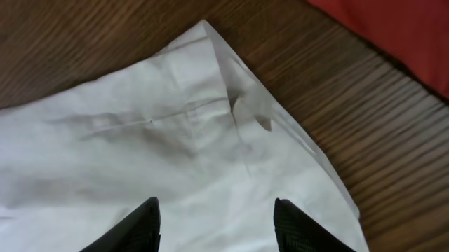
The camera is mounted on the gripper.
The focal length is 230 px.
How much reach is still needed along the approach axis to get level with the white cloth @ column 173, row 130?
I'd say 69 millimetres.

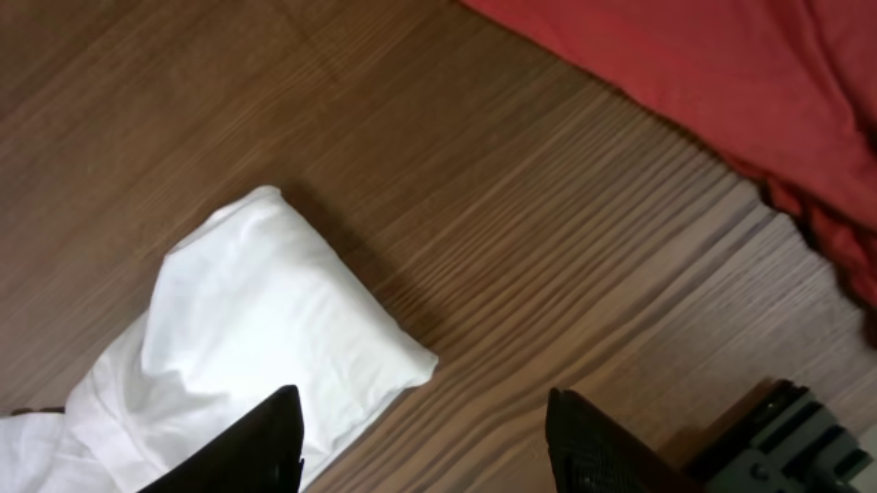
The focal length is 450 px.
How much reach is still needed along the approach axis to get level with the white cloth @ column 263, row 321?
I'd say 157 millimetres.

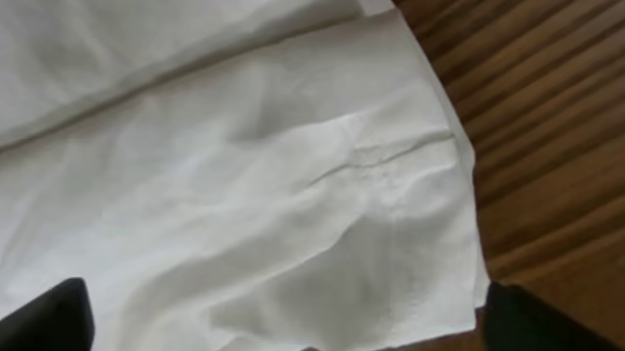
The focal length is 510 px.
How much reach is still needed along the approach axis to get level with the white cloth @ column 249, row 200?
I'd say 54 millimetres.

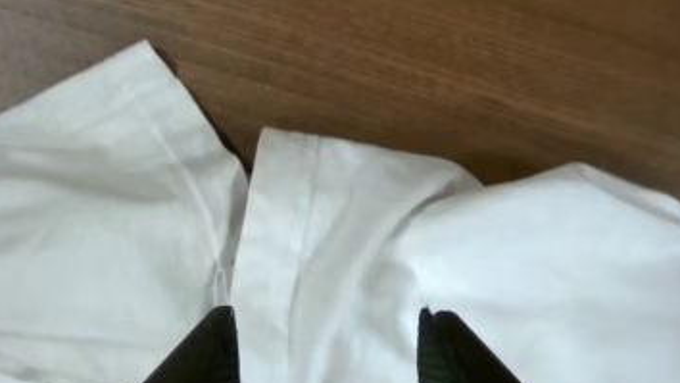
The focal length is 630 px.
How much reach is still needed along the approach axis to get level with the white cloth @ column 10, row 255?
I'd say 113 millimetres.

